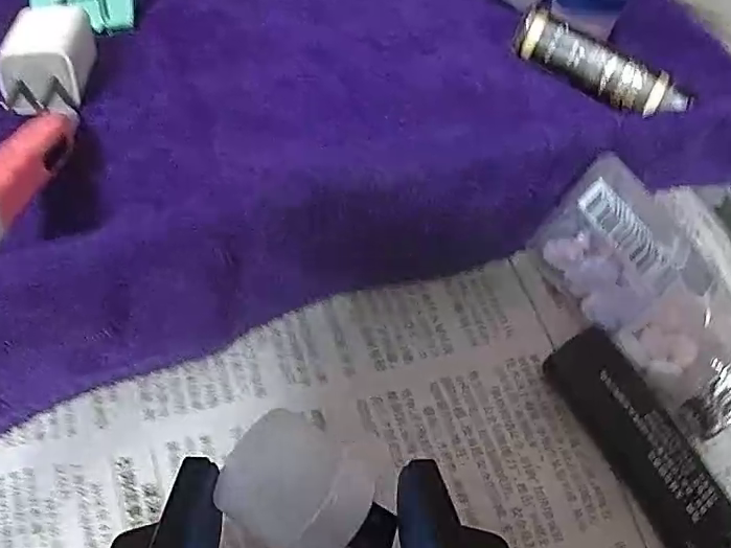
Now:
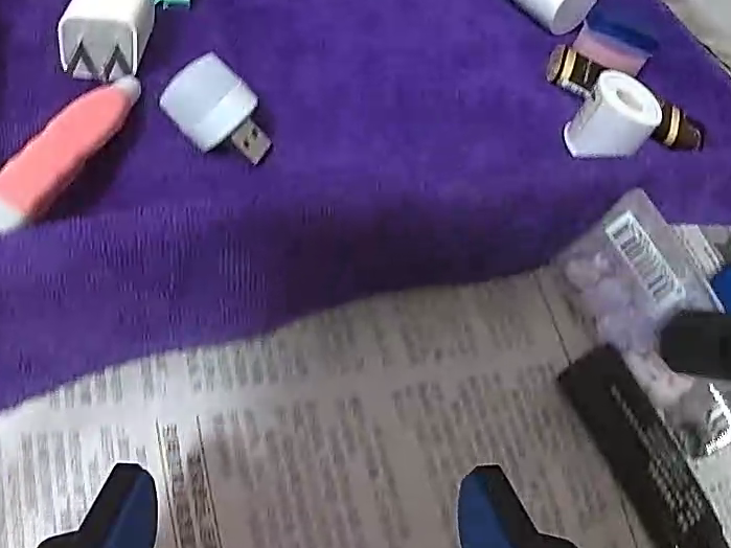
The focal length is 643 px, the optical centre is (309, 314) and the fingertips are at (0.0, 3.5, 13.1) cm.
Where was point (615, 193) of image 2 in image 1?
[584, 161]
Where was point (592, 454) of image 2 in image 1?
[586, 447]
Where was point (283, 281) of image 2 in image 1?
[236, 294]
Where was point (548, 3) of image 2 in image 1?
out of view
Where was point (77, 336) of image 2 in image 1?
[27, 374]
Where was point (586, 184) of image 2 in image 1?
[550, 153]
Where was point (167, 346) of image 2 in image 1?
[117, 376]
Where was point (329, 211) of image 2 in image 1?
[283, 212]
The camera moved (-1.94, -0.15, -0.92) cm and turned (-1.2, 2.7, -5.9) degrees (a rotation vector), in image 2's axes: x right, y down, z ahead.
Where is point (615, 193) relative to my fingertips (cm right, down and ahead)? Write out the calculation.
In image 1: (584, 161)
Lens distortion: too large to triangulate
Depth by eye ~ 18.1 cm
Right of the camera ~ 9.5 cm
Down from the camera ~ -3.7 cm
From the fingertips = (right, down, depth) - fingertips = (9.5, -3.7, 18.1) - (0.0, 3.5, 13.1) = (9.5, -7.2, 5.0) cm
Would the fingertips close on that exact spot? no
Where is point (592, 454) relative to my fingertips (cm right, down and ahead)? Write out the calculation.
In image 1: (586, 447)
Lens distortion: too large to triangulate
Depth by eye ~ 16.8 cm
Right of the camera ~ 8.1 cm
Down from the camera ~ 4.0 cm
From the fingertips = (right, down, depth) - fingertips = (8.1, 4.0, 16.8) - (0.0, 3.5, 13.1) = (8.1, 0.5, 3.7) cm
Would the fingertips close on that exact spot? no
